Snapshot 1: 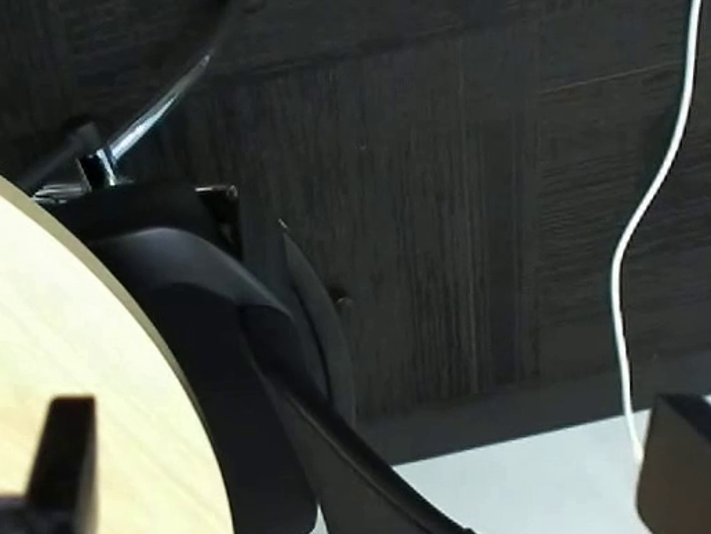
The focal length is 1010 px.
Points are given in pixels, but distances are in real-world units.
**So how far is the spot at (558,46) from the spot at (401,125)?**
About 0.22 meters

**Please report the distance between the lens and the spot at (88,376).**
About 0.64 meters

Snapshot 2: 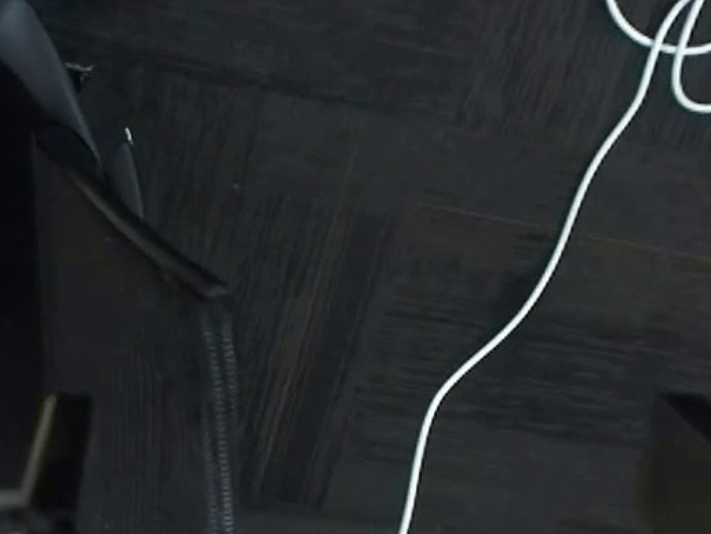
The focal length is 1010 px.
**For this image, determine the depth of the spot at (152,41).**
About 1.22 meters

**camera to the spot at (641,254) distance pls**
About 1.48 meters

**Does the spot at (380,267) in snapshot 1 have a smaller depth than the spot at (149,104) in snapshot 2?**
Nope

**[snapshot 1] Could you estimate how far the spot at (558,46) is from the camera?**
About 1.42 meters

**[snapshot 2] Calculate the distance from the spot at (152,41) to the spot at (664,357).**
About 0.86 meters

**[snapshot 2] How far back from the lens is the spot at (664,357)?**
About 1.56 meters

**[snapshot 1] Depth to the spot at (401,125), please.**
About 1.42 meters

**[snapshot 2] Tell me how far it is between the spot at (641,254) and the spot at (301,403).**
About 0.51 meters

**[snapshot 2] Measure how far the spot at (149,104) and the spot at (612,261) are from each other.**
About 0.67 meters

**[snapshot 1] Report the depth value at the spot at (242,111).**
About 1.34 meters

